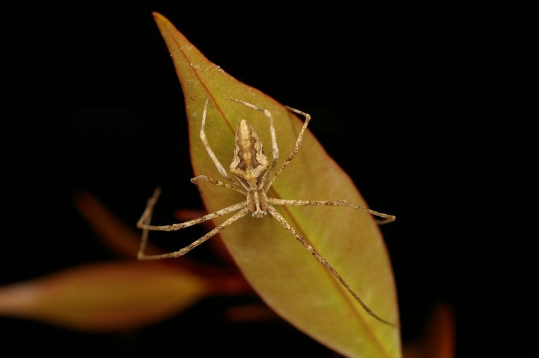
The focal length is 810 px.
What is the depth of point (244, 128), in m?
0.078
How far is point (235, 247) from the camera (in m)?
0.080
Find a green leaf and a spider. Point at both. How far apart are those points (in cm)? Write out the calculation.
Green leaf: at (316, 224), depth ≈ 8.1 cm
Spider: at (252, 190), depth ≈ 9.3 cm
Difference across the image ≈ 0.7 cm
Depth difference = 9.3 - 8.1 = 1.2 cm
Total distance = √(difference across the image² + depth difference²) = √(0.7² + 1.2²) = 1.4 cm
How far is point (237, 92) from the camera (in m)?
0.073
